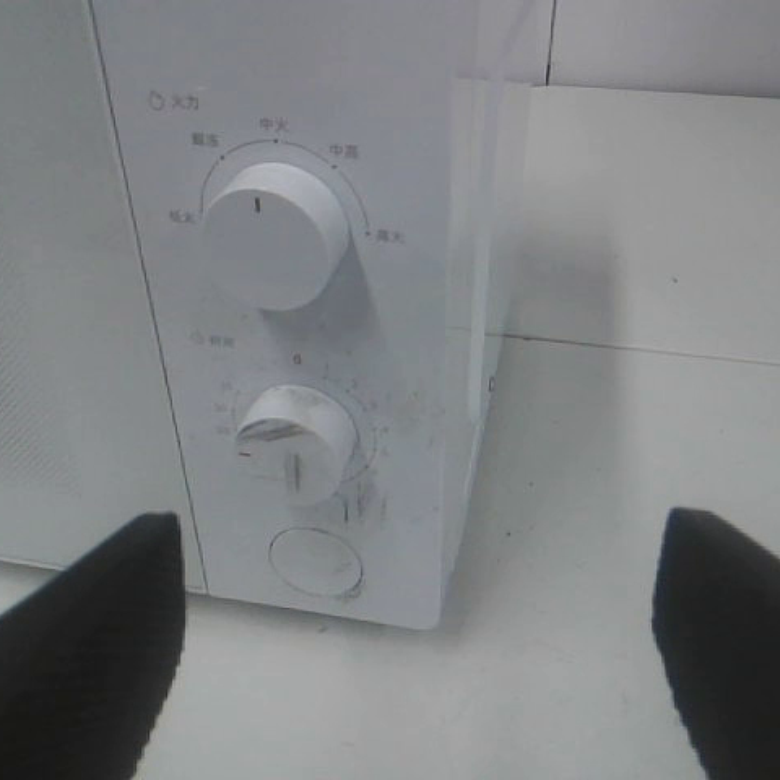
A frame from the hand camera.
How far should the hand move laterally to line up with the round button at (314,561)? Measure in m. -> Estimate: 0.036 m left.
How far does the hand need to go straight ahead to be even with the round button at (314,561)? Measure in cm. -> Still 15.5 cm.
